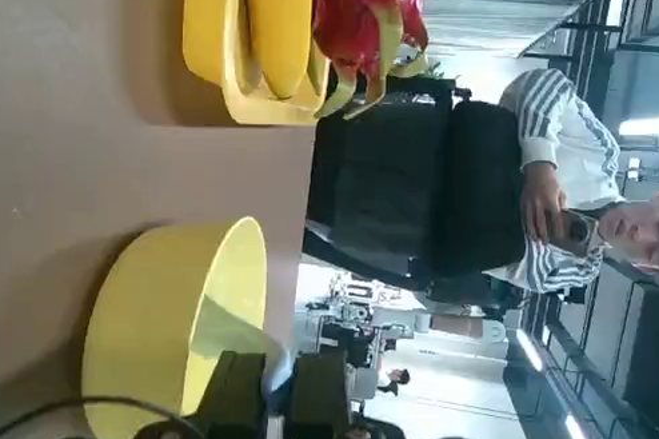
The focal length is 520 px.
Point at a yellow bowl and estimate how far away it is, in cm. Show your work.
Pixel: (175, 268)
Opposite edges: (160, 405), (195, 224)
Span in the image = √((195 − 160)² + (405 − 224)²) = 184 px
Real span ≈ 7.3 cm
Distance from the camera = focal length × real span ÷ span in the image = 520 × 7.3 ÷ 184 = 20.6 cm
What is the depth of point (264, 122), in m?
0.293
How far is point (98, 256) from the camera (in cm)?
20.1
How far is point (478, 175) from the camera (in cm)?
113.1
